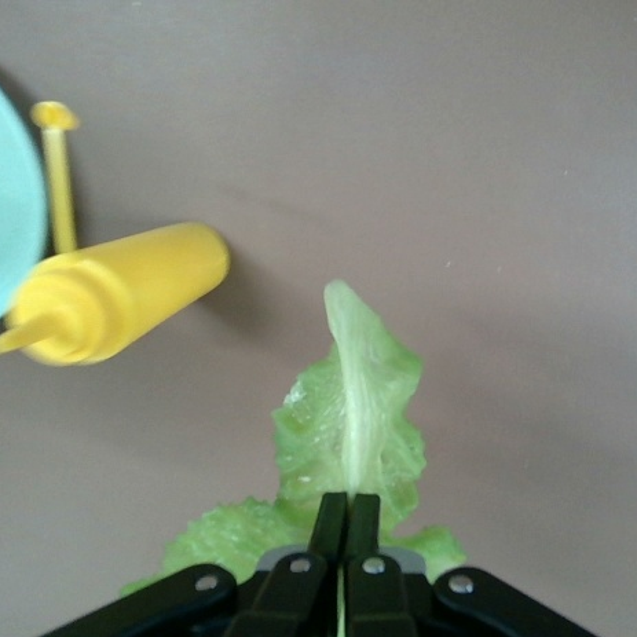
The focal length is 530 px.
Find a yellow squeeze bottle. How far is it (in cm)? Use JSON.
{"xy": [87, 301], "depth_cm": 21.1}
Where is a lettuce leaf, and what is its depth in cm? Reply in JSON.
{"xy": [347, 436], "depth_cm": 16.6}
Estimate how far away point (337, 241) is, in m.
0.348
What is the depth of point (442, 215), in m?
0.341
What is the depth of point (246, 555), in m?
0.159
